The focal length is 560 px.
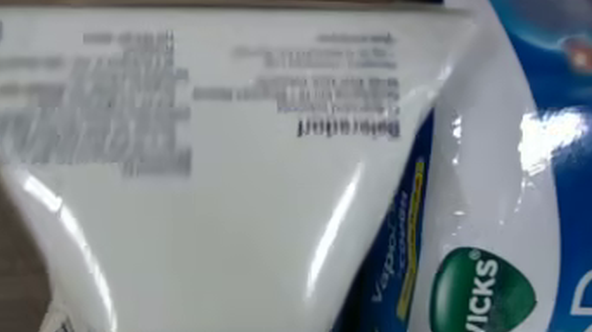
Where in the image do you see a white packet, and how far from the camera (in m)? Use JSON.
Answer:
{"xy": [187, 230], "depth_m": 0.076}

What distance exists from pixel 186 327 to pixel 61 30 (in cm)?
4.5

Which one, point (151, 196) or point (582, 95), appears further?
point (582, 95)

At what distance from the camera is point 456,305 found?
4.32 inches

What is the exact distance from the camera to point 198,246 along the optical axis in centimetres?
7.6

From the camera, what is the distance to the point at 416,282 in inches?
4.26

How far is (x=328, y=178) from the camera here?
8.1 centimetres

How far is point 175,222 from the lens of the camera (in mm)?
76

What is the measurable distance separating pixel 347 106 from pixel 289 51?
0.037ft

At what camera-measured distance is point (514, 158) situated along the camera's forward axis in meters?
0.11

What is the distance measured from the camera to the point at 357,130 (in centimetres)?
8.2

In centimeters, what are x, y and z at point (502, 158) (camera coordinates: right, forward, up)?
(3.7, 10.8, 0.1)

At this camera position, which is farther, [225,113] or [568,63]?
[568,63]

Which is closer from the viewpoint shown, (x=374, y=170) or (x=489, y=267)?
(x=374, y=170)

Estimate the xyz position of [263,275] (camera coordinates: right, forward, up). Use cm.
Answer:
(-0.5, 7.8, -1.5)

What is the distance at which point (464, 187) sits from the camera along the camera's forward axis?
10.6cm

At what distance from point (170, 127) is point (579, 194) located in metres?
0.08
